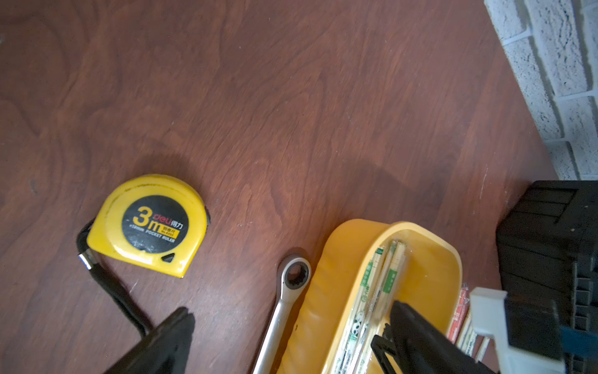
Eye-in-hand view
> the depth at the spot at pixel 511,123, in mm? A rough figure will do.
382
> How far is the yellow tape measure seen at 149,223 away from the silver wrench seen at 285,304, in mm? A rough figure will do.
136
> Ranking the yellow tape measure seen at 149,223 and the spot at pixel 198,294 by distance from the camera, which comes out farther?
spot at pixel 198,294
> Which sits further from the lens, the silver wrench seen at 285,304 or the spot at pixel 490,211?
spot at pixel 490,211
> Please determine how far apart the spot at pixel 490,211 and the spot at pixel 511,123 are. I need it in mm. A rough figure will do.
156
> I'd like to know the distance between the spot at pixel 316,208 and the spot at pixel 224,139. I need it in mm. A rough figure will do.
105
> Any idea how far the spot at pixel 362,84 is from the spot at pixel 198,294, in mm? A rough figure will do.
240
